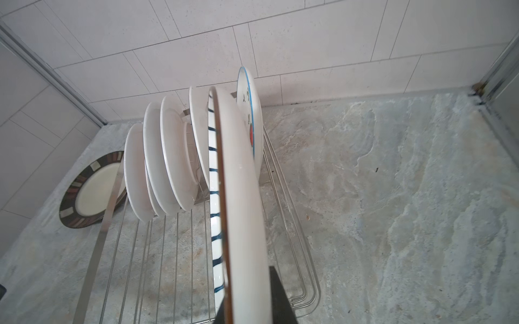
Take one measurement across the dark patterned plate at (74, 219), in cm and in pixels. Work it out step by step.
True size ≈ 20.8 cm
Opposite edges: (76, 228), (99, 158)
Size in pixels = √((99 − 76)² + (228 − 158)²) = 74 px
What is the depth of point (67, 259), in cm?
42.8
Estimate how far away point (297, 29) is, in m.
0.405
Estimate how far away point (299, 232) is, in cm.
33.4
